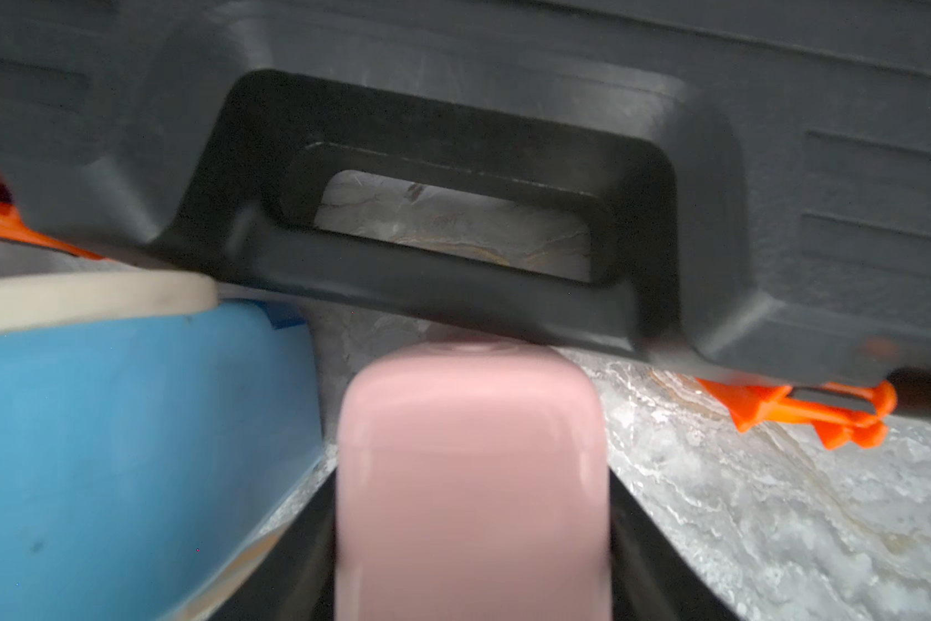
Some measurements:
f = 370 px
How far do the arm's fingertips sit from the blue sharpener near (124, 445)? [centimetres] -> 7.3 cm
